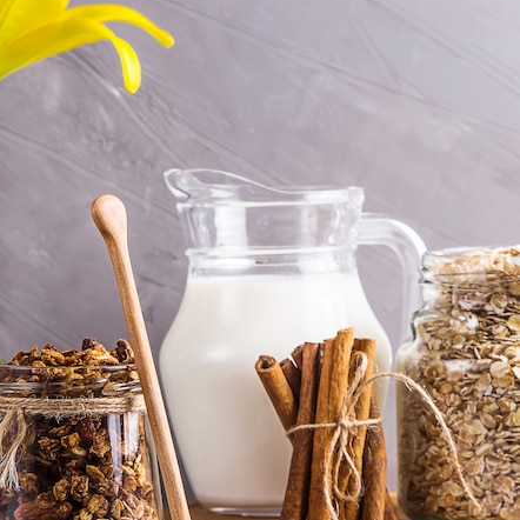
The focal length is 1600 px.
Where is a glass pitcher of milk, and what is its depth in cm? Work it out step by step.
Position in the image: (258, 313)
Opposite edges: (204, 506), (298, 188)
Size in pixels = sqrt((298 - 204)^2 + (506 - 188)^2) = 332 px
True size: about 14.4 cm
Depth = focal length * true size / size in pixels = 1600 * 14.4 / 332 = 69.4 cm
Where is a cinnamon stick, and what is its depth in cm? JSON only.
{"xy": [325, 435], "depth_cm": 65.2}
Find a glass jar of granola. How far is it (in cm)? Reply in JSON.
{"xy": [66, 508], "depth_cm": 56.8}
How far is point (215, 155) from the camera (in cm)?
77.7
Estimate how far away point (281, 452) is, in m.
0.687
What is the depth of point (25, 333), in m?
0.780
